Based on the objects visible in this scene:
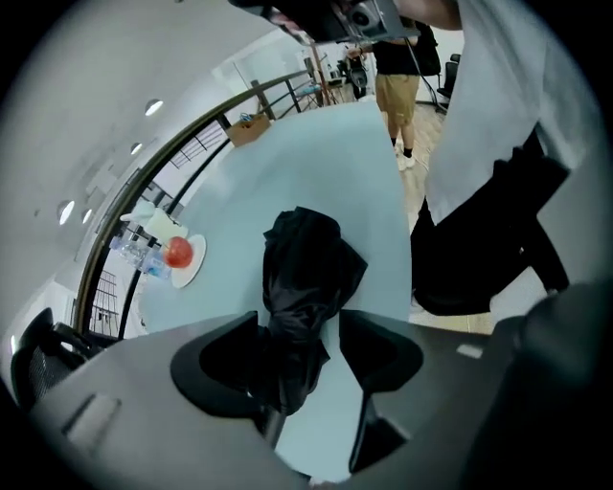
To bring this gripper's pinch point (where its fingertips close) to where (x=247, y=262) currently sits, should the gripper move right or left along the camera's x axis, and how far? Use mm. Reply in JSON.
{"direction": "left", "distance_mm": 120}

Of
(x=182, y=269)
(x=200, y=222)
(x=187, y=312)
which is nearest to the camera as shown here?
(x=187, y=312)

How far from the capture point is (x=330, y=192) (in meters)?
0.298

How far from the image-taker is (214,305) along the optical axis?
25.4 centimetres

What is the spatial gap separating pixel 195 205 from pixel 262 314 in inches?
23.73

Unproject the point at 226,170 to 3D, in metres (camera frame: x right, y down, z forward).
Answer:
(-0.375, -0.355, 0.615)

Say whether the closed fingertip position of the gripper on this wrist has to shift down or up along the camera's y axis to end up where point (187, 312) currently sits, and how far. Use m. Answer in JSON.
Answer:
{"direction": "down", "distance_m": 0.112}

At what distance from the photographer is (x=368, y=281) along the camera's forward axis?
0.187 meters

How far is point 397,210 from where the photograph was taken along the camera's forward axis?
0.733ft

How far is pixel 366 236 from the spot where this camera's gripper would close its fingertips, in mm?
158

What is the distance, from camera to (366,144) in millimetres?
355

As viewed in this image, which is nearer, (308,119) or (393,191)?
(393,191)

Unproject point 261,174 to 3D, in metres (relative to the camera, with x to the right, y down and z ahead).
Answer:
(-0.144, -0.234, 0.455)

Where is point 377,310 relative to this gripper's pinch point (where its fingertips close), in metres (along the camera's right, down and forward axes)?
(0.088, 0.033, 0.054)

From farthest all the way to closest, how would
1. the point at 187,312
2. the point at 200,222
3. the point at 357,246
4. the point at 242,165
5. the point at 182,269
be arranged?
the point at 242,165 > the point at 200,222 > the point at 182,269 > the point at 187,312 > the point at 357,246

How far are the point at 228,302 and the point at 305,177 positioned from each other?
1.122 feet

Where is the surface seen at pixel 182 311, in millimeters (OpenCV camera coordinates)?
(-301, 171, 277)

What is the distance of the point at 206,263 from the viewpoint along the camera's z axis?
1.061ft

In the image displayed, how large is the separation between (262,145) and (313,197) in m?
0.548

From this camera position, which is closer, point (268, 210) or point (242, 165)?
point (268, 210)

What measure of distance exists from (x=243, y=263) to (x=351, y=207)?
240 millimetres

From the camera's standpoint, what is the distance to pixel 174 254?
31.8cm

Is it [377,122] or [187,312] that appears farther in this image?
[377,122]

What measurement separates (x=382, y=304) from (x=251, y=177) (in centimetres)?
52.0

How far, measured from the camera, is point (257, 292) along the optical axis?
9.35 inches

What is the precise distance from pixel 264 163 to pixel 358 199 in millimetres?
406

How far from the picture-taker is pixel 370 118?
1.483ft
